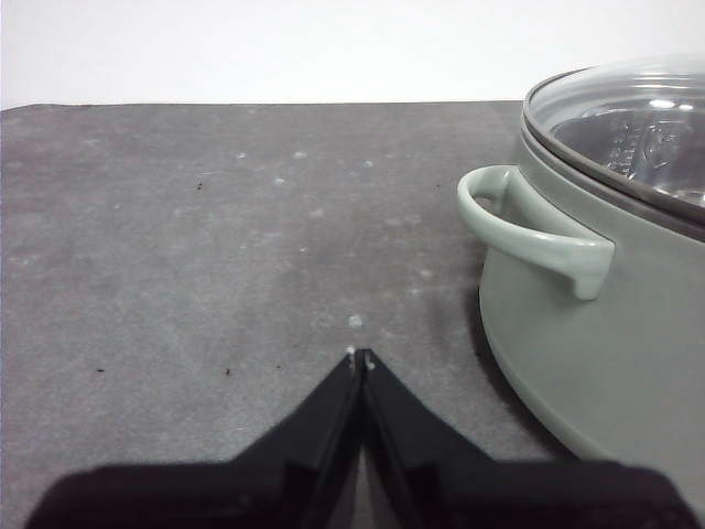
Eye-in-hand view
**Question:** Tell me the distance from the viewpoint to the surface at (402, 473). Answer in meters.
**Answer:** 0.075 m.

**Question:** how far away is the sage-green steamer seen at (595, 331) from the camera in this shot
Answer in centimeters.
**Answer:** 18.7 cm.

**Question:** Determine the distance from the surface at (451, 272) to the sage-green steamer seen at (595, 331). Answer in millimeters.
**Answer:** 187 mm.

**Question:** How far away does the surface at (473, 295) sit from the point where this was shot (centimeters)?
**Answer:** 34.9 cm.

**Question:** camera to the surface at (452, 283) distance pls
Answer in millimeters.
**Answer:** 360 mm.

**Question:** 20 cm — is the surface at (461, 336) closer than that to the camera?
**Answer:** Nope.

